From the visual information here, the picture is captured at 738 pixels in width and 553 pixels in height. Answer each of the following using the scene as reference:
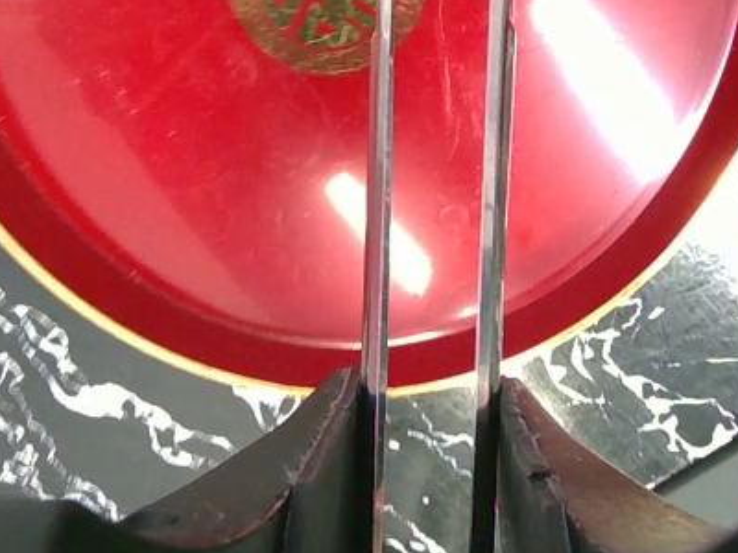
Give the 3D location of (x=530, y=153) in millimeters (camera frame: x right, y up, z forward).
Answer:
(58, 44, 256)

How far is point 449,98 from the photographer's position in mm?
255

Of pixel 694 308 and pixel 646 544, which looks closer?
pixel 646 544

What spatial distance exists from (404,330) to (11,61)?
17.7 cm

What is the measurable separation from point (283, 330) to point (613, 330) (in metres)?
0.131

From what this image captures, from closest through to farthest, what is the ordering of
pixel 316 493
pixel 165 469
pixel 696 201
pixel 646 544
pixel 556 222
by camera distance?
pixel 646 544, pixel 316 493, pixel 696 201, pixel 556 222, pixel 165 469

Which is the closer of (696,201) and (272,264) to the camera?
(696,201)

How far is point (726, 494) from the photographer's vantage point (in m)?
0.284

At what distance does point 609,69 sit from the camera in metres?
0.242

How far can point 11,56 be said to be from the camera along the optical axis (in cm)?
27.9

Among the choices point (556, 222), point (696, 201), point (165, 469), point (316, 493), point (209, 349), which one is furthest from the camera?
point (165, 469)

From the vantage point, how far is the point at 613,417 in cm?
28.4

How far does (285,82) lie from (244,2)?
0.030 meters

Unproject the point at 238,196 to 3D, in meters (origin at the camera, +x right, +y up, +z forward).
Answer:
(-0.049, 0.030, 0.280)

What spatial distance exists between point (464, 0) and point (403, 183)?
0.218 ft

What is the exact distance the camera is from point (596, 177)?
9.98 inches

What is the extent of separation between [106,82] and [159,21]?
0.102ft

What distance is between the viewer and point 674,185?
0.243m

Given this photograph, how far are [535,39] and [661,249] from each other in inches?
3.30

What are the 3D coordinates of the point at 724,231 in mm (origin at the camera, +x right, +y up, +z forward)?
(132, 17, 255)

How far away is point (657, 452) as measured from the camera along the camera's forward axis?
0.938 feet

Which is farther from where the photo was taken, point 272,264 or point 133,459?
point 133,459

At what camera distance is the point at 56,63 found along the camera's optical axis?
0.277 metres
